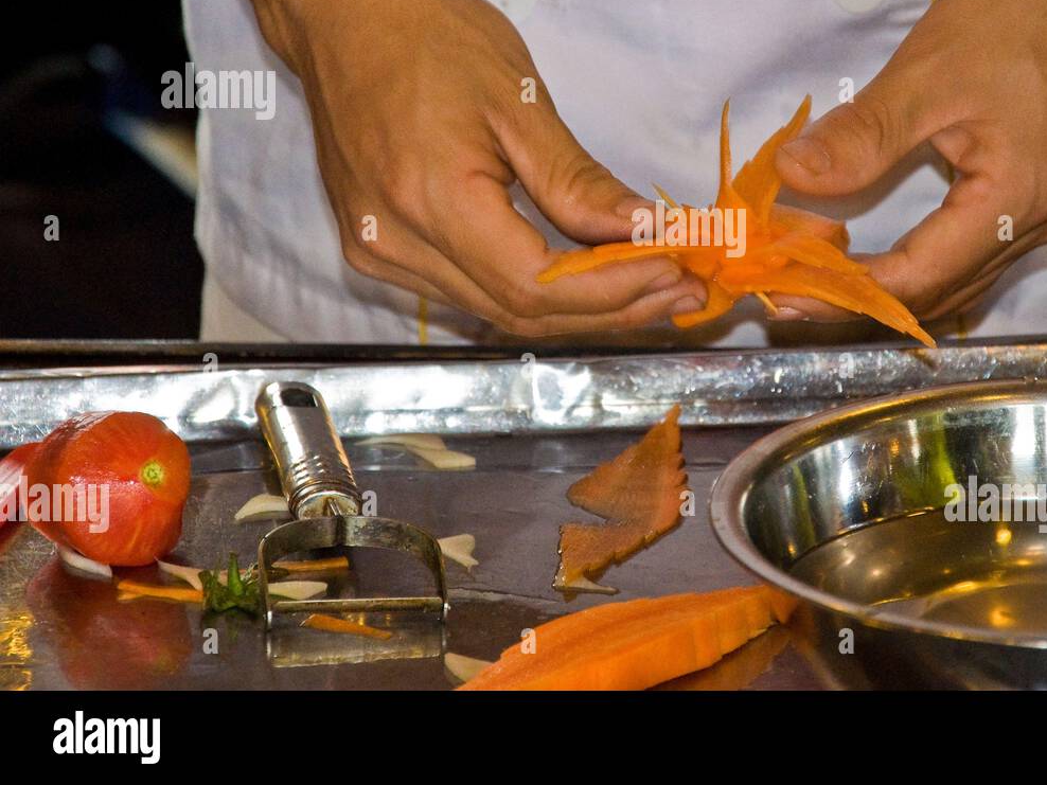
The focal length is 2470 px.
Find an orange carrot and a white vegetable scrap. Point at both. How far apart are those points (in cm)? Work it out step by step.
Orange carrot: pixel (765, 247), depth ≈ 88.3 cm
White vegetable scrap: pixel (423, 449), depth ≈ 92.0 cm
Gap across the image ≈ 14.7 cm
Depth gap = 92.0 - 88.3 = 3.7 cm
Distance = sqrt(gap across the image^2 + depth gap^2) = sqrt(14.7^2 + 3.7^2) = 15.2 cm
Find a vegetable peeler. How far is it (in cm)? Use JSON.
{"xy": [330, 505], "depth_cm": 84.2}
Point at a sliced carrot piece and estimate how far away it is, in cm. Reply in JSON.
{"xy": [635, 641], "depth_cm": 76.1}
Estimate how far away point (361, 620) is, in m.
0.794
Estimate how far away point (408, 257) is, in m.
0.922
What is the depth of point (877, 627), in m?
0.722
